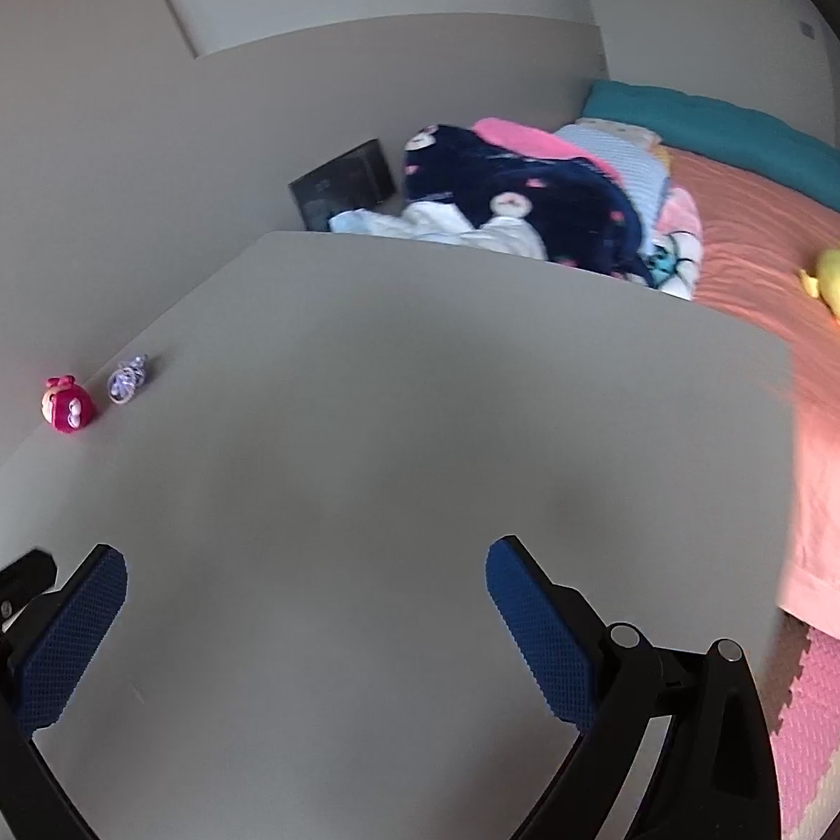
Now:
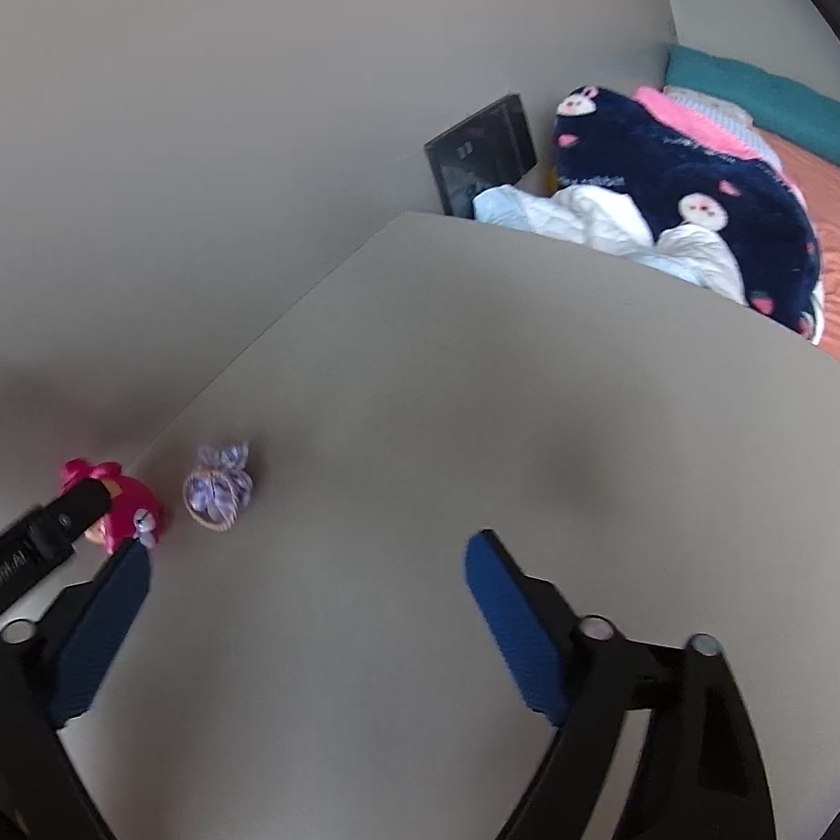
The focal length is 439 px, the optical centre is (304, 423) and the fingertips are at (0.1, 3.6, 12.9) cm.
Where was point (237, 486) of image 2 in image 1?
[136, 374]
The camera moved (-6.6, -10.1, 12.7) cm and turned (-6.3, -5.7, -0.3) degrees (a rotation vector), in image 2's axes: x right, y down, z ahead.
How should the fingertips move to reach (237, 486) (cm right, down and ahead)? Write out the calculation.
Same point in image 1: (136, 374)
Lens distortion: small
Without the rotation = (136, 374) rotated by (6.3, 5.7, 0.3) degrees = (182, 326)
Parallax in y = 326 - 486 = -160 px
Pixels from centre = 326 - 423 = -97 px
Depth = (focal length * move down - pixels from centre * move ahead) / parallax = (439 * (-10.1) - (-97) * 12.7) / (-160) = (-4433.9 - (-1231.9)) / (-160) = -3202 / (-160) = 20.0 cm
Right of the camera = (x - centre x) * depth / focal length = (237 - 304) * 20.0 / 439 = -3.1 cm
Down from the camera = (y - centre y) * depth / focal length = (486 - 423) * 20.0 / 439 = 2.9 cm
Offset = (right, down, depth) - fingertips = (-3.1, 2.9, 20.0) - (0.1, 3.6, 12.9) = (-3.2, -0.7, 7.1) cm
Between the fingers? no
